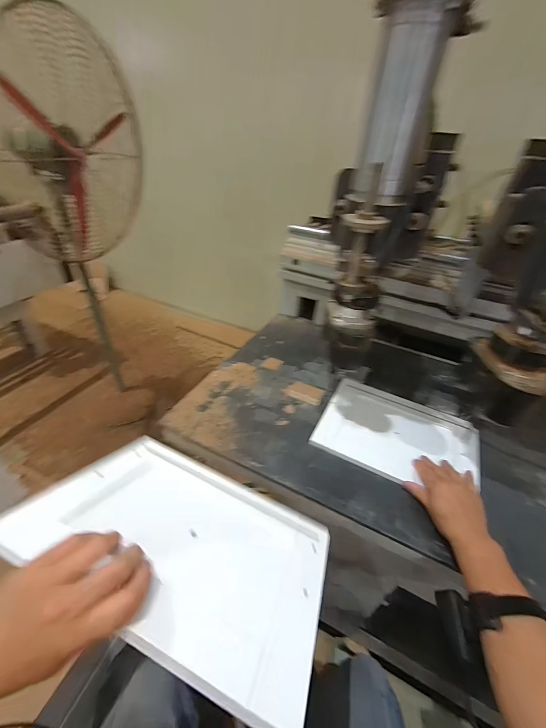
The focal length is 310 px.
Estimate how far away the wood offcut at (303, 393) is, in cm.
69.6
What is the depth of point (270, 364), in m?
0.779
